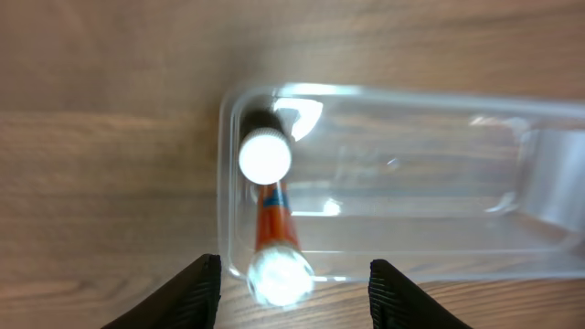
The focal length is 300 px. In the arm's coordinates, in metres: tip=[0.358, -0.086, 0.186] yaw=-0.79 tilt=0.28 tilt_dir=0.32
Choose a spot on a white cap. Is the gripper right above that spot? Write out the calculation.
White cap: at (265, 149)
Spot straight below the gripper: (267, 159)
Gap right in the image ≈ -0.006 m
Gap up in the image ≈ 0.027 m
Image right, in the arm's axes = (cos(yaw), sin(yaw)) = (cos(-0.79), sin(-0.79)) = (0.704, -0.710)
Image up, in the arm's axes = (-sin(yaw), cos(yaw)) = (0.710, 0.704)
Move = gap right × image right + gap up × image up = -0.006 × (0.704, -0.710) + 0.027 × (0.710, 0.704) = (0.015, 0.023) m
Goal = tip + move = (0.358, -0.086) + (0.015, 0.023) = (0.373, -0.063) m
Length of the move = √(0.015² + 0.023²) = 0.027 m
Lined up (within 0.02 m)? 0.027 ≥ 0.02, so no
